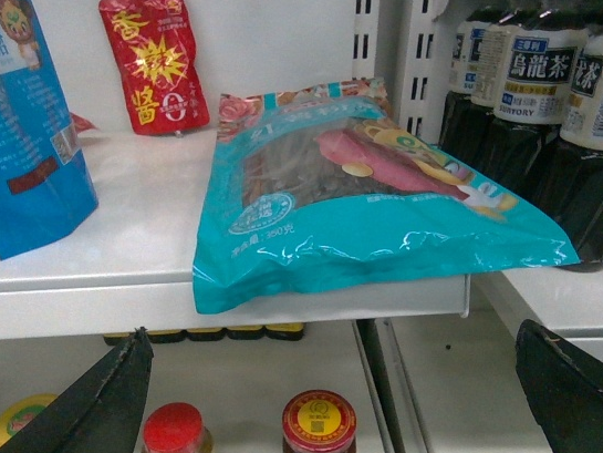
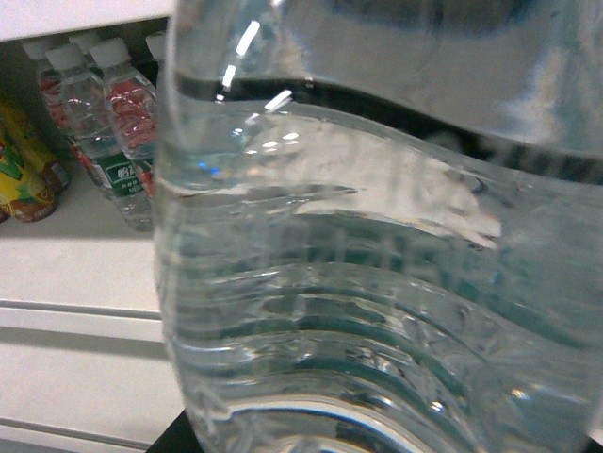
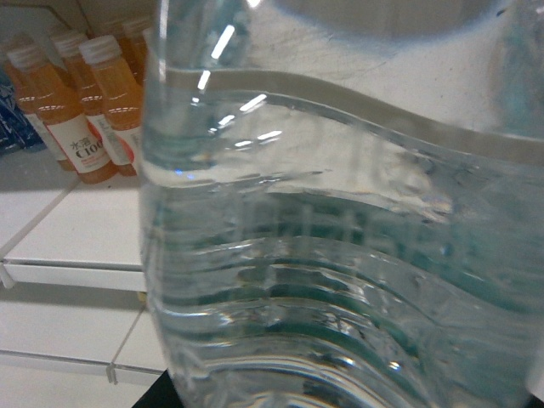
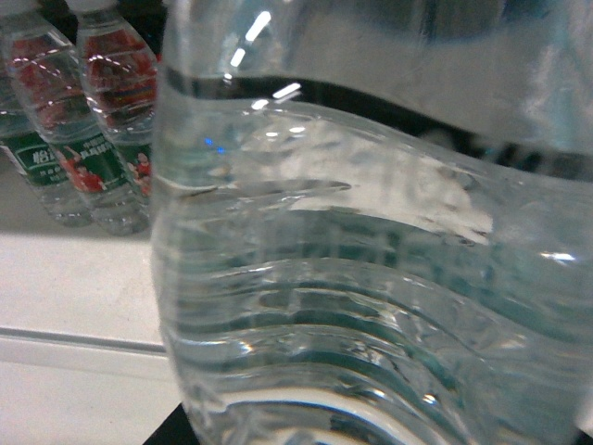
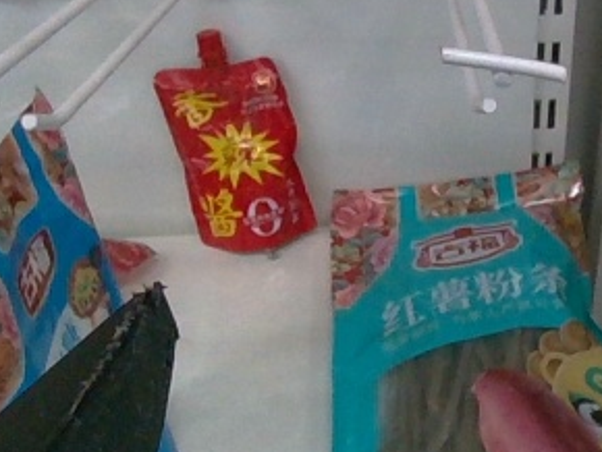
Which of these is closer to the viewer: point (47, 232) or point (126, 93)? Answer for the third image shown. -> Point (126, 93)
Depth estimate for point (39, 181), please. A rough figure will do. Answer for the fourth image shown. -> Around 354 millimetres
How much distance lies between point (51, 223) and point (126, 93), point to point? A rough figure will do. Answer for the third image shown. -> Around 229 millimetres
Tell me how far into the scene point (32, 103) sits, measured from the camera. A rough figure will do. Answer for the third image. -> Around 488 millimetres
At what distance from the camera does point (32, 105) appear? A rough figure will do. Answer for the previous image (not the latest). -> Around 286 millimetres
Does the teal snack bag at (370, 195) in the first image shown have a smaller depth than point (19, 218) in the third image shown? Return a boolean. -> True
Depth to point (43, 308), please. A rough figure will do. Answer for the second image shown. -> Around 432 millimetres
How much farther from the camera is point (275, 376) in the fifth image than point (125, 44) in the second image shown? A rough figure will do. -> 217 millimetres
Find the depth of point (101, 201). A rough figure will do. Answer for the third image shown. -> Around 492 millimetres
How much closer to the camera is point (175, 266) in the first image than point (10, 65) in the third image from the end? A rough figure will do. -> 200 millimetres
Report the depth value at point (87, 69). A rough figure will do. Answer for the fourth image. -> Around 264 millimetres
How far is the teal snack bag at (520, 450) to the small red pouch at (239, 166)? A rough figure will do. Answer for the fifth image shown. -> Around 311 millimetres
